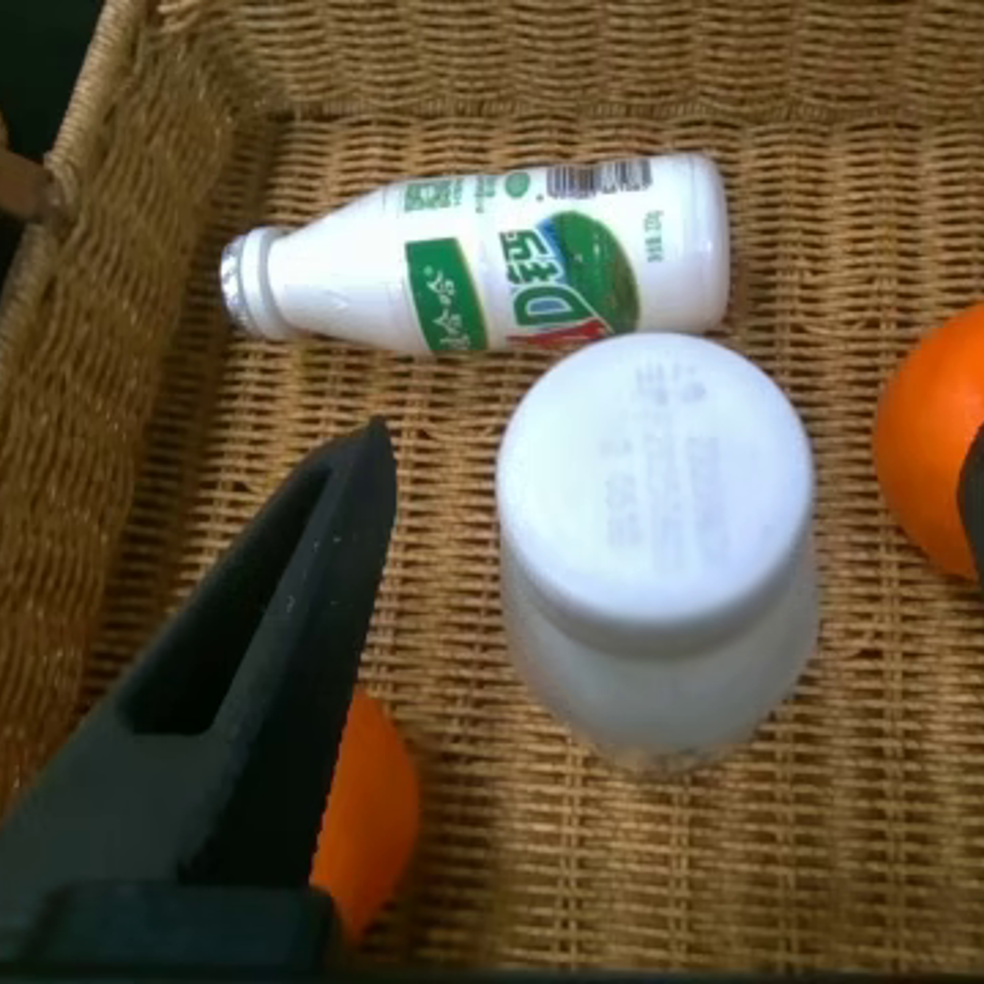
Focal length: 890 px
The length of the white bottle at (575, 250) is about 14.6 cm.
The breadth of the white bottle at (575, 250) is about 4.8 cm.
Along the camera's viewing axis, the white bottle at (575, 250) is 24.5 cm out.
